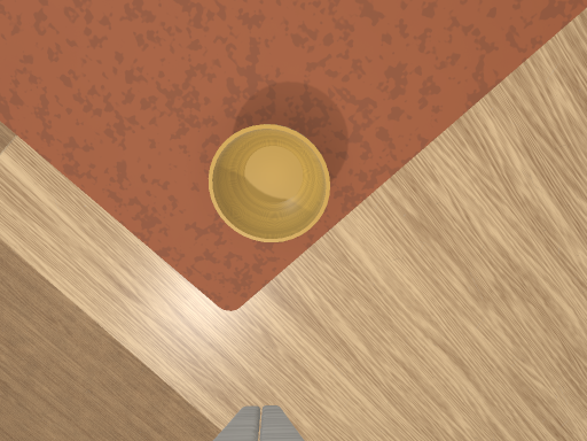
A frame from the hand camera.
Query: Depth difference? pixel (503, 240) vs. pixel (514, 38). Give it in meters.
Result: 0.057 m
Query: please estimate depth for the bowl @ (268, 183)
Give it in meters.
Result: 0.340 m
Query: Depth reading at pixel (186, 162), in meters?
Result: 0.343 m
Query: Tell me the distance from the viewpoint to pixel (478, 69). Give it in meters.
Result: 0.302 m
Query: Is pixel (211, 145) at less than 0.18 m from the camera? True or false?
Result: false
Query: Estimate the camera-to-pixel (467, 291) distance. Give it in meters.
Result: 0.370 m
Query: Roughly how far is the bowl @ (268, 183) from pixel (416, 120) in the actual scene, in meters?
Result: 0.128 m
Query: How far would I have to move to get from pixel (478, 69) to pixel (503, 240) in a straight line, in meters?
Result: 0.144 m
